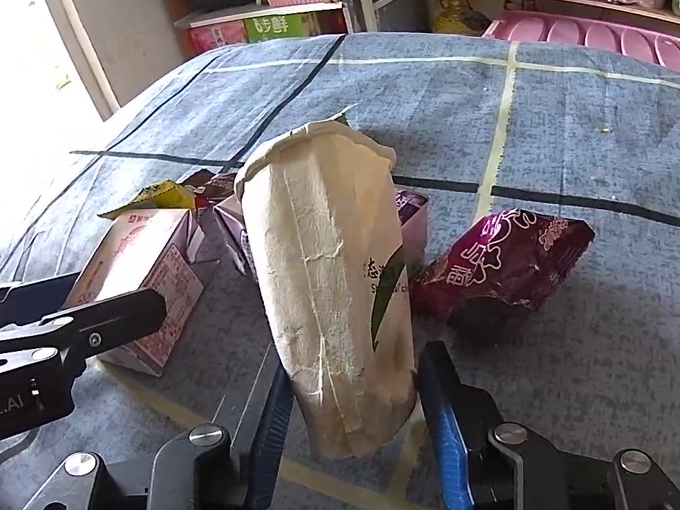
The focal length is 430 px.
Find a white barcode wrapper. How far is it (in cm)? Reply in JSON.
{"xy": [315, 191], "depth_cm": 9.8}
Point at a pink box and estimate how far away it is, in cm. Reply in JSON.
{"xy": [142, 250], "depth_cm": 17.6}
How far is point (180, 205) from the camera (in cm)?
20.9
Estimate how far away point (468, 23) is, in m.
1.087
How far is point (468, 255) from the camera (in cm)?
14.8
